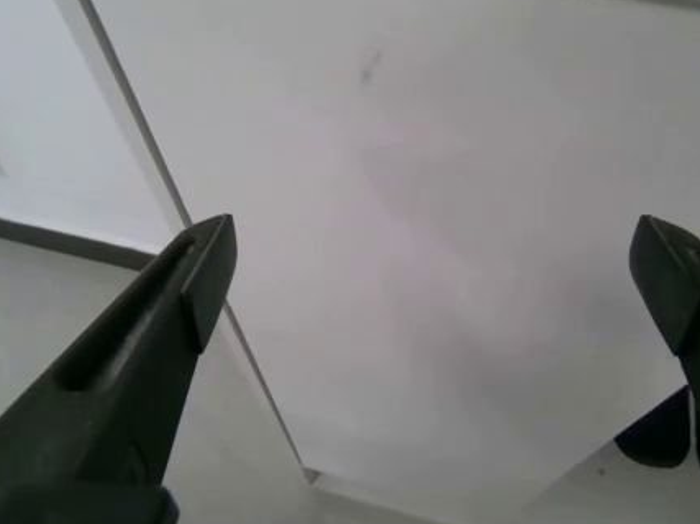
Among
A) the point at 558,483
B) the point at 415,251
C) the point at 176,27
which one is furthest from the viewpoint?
the point at 558,483

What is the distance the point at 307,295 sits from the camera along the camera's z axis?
1.079 feet

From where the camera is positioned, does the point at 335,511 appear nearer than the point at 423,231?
No

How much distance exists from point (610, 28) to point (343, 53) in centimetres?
8.3

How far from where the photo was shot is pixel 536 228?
0.743 feet

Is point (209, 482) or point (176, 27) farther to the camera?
point (209, 482)

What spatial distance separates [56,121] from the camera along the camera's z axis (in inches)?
30.80

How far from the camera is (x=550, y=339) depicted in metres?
0.301

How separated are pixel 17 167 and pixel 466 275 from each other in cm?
88.6

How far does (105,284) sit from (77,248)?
0.278 ft

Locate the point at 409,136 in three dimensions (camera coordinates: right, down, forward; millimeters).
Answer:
(23, -47, 203)

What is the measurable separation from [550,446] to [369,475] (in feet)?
1.020

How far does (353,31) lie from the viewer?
0.172 metres

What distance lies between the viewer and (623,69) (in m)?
0.157

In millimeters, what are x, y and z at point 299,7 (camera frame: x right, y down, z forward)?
(-16, -80, 170)

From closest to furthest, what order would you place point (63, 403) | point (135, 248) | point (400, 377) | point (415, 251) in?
point (63, 403)
point (415, 251)
point (400, 377)
point (135, 248)

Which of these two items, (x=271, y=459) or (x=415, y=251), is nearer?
(x=415, y=251)

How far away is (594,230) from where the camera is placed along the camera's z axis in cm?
21.7

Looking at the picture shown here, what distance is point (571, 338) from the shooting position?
0.969 feet

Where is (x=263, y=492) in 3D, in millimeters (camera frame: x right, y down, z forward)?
(-136, 366, 874)

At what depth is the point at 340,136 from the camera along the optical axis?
21.2 cm

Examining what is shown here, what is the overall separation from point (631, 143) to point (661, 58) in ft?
0.109

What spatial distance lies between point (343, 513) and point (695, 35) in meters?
0.851
